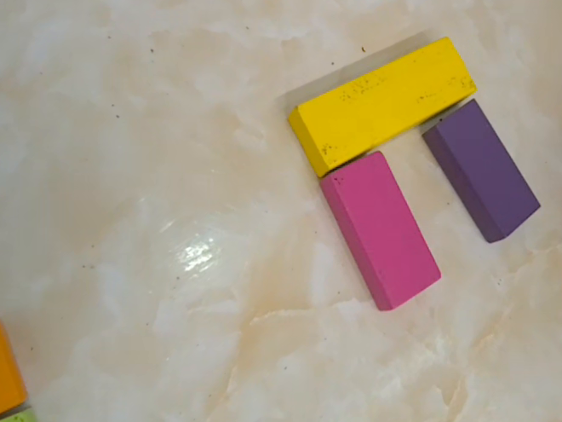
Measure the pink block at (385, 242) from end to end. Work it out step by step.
Physical size: about 6.0 cm
Opposite edges: (347, 163), (412, 297)
Size in the image = sqrt((412 - 347)^2 + (297 - 163)^2) = 149 px
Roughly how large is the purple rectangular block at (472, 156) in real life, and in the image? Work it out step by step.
Physical size: about 5.9 cm
Opposite edges: (447, 115), (516, 228)
Size in the image = sqrt((516 - 447)^2 + (228 - 115)^2) = 132 px
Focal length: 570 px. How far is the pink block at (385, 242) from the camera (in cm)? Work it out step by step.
Distance = focal length * physical size / size in the image = 570 * 6.0 / 149 = 23.0 cm
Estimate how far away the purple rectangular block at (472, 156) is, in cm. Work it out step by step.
Distance = focal length * physical size / size in the image = 570 * 5.9 / 132 = 25.5 cm
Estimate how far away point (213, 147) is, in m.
0.24
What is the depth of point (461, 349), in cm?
26.0
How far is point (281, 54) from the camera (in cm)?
26.3
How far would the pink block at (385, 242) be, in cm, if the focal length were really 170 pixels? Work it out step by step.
Distance = focal length * physical size / size in the image = 170 * 6.0 / 149 = 6.8 cm
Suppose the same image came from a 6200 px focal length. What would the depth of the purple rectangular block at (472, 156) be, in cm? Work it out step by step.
Distance = focal length * physical size / size in the image = 6200 * 5.9 / 132 = 277.1 cm
